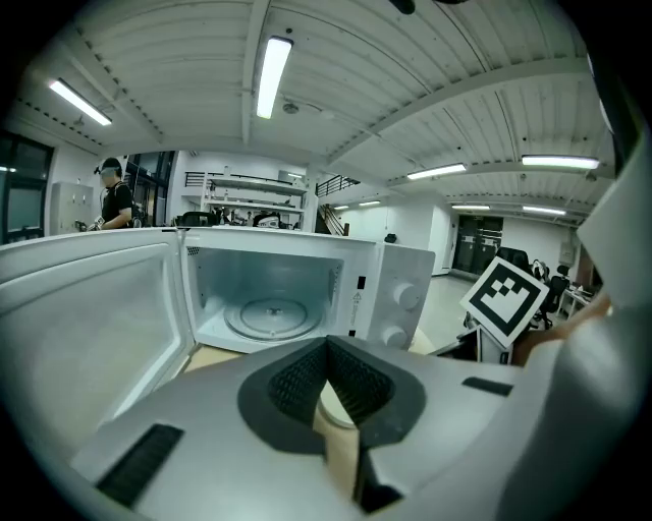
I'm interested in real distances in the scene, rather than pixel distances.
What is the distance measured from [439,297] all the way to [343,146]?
406.7 cm

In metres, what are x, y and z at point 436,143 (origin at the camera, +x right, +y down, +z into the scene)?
(1.997, -2.119, 2.038)

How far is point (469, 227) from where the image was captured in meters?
4.686

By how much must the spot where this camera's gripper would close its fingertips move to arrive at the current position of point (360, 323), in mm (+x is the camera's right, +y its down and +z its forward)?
(51, 55, 143)

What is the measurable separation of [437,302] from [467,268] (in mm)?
3831

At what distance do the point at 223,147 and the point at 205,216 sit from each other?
2.695 m

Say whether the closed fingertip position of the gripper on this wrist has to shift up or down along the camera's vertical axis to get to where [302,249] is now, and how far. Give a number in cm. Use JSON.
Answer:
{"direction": "up", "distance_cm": 7.0}

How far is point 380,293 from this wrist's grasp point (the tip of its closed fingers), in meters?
0.133

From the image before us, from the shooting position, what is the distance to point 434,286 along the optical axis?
394.0 centimetres

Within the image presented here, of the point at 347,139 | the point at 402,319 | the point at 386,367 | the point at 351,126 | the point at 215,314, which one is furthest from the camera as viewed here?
the point at 347,139

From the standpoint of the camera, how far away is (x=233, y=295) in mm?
416

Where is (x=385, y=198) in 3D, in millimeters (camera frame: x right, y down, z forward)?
(2221, -2313, 5344)

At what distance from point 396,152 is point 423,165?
0.629 meters

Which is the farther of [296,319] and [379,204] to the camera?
[379,204]

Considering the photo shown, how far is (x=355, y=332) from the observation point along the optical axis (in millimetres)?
264

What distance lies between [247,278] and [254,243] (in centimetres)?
30.3

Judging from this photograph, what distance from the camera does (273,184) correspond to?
100.16 inches

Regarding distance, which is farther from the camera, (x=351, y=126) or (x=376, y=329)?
(x=351, y=126)

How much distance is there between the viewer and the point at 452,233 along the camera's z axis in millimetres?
5004

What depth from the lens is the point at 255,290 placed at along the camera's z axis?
0.478 metres

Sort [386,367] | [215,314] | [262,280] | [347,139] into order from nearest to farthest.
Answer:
1. [386,367]
2. [215,314]
3. [262,280]
4. [347,139]

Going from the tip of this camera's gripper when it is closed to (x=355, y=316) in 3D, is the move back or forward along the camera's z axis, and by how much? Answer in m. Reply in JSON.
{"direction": "forward", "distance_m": 0.147}

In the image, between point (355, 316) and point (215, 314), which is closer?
point (355, 316)

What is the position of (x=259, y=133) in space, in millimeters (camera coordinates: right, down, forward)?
(-1298, -2469, 2358)

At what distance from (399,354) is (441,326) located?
2.914 m

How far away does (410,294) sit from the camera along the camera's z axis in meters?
0.208

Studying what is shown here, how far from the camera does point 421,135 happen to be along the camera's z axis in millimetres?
1964
